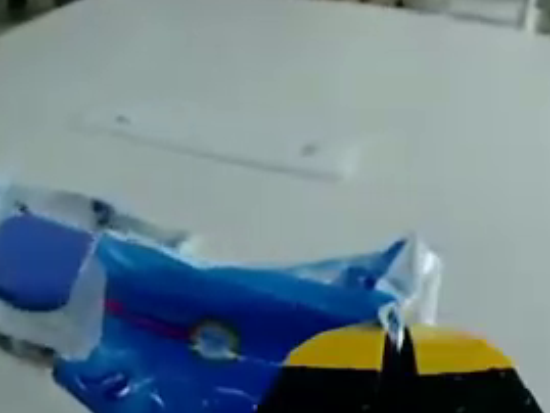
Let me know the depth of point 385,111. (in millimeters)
Its depth is about 432 millimeters.
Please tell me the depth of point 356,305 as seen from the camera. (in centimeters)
12.1 centimeters from the camera.
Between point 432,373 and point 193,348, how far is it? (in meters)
About 0.078 meters.
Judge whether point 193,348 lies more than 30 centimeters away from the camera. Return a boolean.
false
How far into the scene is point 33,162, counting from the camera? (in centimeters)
I'd say 36.6 centimeters.
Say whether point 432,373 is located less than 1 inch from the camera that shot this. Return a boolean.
false
